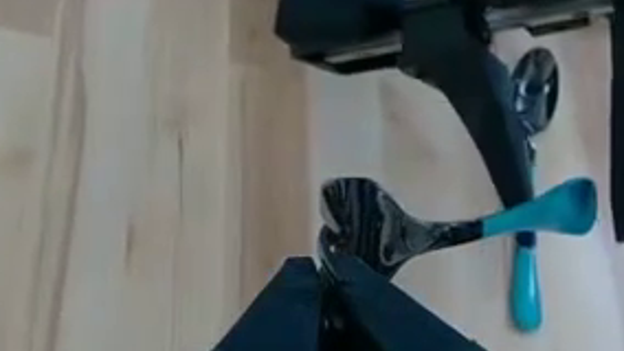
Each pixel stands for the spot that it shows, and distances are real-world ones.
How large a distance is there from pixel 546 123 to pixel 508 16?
0.634 feet

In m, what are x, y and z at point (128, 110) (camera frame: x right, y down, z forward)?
(-0.087, -0.030, 0.328)

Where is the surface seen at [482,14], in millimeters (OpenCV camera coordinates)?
(59, -56, 252)

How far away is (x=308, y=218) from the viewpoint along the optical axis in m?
0.345

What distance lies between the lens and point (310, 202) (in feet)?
1.147

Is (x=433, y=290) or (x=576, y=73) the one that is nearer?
(x=433, y=290)

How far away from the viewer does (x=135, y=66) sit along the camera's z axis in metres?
0.340

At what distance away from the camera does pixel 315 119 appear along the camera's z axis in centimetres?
37.2

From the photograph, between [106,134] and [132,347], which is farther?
[106,134]

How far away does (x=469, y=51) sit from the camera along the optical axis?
0.245 meters

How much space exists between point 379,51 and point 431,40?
0.117ft

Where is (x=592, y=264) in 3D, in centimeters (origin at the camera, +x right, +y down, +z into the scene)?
(15.5, 5.0, 41.1)

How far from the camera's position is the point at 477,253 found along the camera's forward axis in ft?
1.245

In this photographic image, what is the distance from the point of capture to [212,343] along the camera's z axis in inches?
11.80

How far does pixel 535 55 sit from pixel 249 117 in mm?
187

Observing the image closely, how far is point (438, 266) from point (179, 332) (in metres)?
0.139

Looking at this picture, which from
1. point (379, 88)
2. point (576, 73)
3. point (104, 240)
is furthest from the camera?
point (576, 73)

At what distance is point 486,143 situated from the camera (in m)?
0.252

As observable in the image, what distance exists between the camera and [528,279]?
14.81 inches

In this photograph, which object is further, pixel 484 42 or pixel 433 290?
pixel 433 290

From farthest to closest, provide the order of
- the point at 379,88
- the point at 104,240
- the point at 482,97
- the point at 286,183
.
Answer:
the point at 379,88 > the point at 286,183 > the point at 104,240 > the point at 482,97

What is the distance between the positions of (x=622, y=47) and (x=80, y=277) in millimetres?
217

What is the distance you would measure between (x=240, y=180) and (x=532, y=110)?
188 mm
